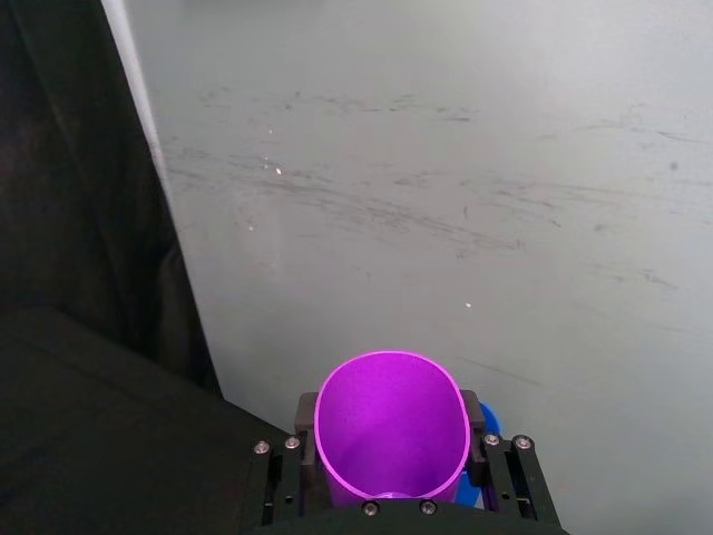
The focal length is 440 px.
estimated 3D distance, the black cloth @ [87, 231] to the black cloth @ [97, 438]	41.1 cm
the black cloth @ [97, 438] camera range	45.2 cm
